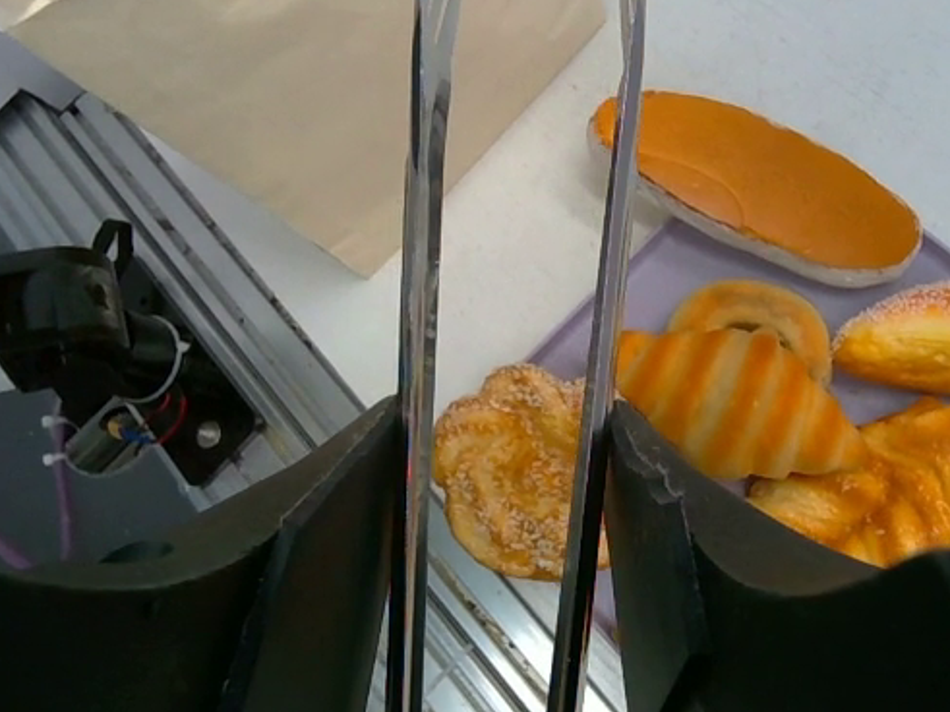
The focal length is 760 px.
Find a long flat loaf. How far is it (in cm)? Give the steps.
Position in the image: (753, 184)
Opposite edges: (745, 251), (798, 133)
Size in pixels = √((798 - 745)² + (251 - 133)²) = 129 px
True size ≈ 7.5 cm
Depth = focal length · true size / size in pixels = 760 · 7.5 / 129 = 44.2 cm
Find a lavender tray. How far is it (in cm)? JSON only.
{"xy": [683, 254], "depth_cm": 49.3}
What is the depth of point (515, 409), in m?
0.420
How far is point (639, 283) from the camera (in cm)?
49.6
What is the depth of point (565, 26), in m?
0.523
